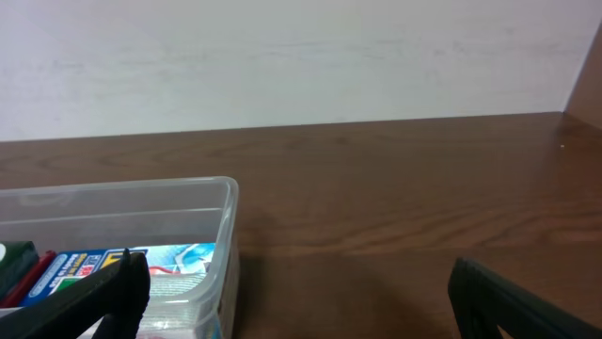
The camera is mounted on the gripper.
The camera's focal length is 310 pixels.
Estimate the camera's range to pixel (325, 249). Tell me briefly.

The depth is 33.1 centimeters.

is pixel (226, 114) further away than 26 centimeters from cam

yes

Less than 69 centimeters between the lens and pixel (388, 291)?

yes

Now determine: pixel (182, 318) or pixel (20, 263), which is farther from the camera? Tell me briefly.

The more distant is pixel (20, 263).

